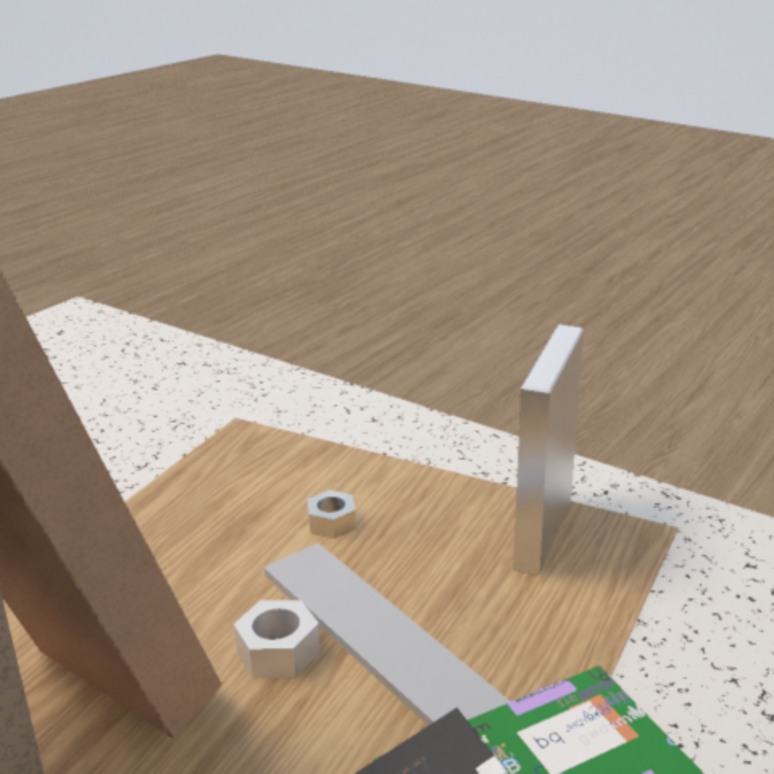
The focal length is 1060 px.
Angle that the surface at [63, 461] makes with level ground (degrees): 90
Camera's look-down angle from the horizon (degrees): 28
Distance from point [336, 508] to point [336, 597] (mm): 60
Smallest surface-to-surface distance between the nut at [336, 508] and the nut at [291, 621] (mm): 57
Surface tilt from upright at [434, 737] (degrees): 74
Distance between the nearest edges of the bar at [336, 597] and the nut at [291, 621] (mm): 6
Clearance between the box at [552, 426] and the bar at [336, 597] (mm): 52
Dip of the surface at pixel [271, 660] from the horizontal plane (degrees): 90
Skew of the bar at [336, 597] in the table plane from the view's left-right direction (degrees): 53
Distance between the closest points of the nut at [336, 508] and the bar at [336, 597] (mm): 10
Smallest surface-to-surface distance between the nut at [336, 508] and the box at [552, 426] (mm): 71
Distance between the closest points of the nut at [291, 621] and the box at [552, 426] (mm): 86
